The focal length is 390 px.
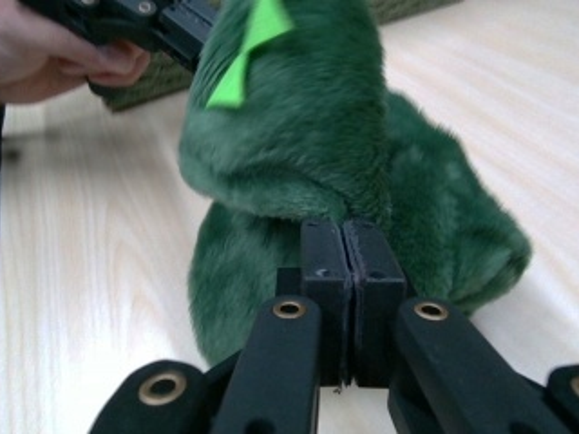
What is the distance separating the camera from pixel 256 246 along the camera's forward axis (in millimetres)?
131

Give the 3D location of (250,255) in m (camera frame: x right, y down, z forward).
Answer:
(-0.013, 0.013, 0.132)

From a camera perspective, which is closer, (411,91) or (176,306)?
(176,306)

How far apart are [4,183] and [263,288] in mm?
264

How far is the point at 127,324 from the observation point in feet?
0.63

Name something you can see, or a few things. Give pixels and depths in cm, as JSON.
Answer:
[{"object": "bright green triangle", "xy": [228, 89], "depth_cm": 12.8}, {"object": "plush", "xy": [304, 154], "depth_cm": 10.4}]

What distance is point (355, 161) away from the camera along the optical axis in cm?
10.6

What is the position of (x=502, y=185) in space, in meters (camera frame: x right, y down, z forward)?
(0.122, -0.018, 0.222)

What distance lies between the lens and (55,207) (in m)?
0.26

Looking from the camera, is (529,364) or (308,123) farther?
(529,364)

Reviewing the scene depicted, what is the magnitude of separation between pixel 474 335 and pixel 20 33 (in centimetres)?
23.5

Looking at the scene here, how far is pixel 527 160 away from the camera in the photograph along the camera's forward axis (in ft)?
0.77

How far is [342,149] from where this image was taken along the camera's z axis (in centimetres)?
10.5

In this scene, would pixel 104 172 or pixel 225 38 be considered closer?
pixel 225 38

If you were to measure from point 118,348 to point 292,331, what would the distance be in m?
0.15

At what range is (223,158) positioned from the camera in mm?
129

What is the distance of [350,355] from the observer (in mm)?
80

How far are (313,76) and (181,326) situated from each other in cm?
13.0
